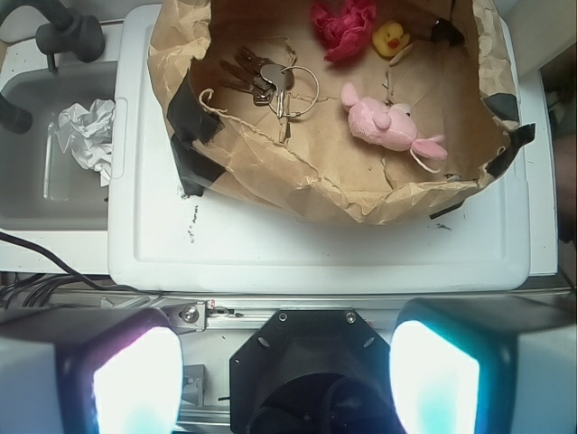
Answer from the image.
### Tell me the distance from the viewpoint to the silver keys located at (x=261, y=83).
286 mm

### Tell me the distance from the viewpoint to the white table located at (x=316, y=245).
278 mm

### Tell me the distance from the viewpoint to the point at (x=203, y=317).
267 mm

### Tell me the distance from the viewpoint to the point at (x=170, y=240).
282 mm

